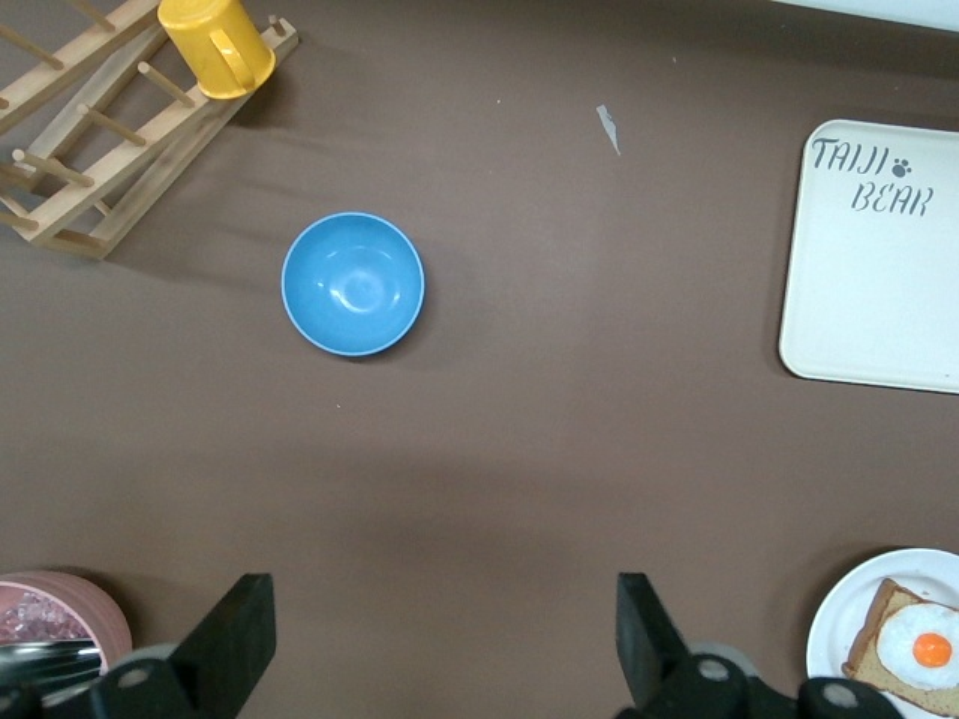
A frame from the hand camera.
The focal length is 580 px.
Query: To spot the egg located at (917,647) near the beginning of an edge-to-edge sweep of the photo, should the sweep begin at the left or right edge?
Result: Right
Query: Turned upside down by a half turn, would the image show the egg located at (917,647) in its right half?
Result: No
